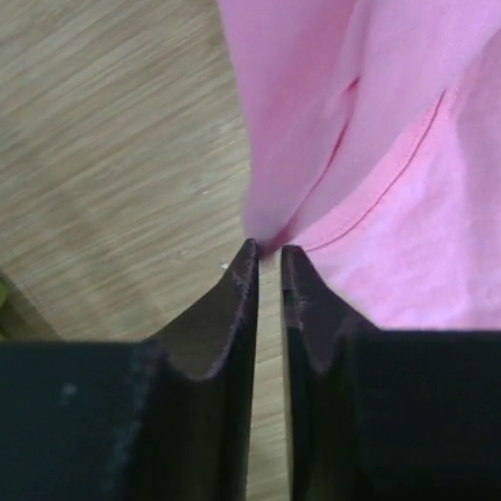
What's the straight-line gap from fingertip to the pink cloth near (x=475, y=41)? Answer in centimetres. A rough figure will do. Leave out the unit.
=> 11
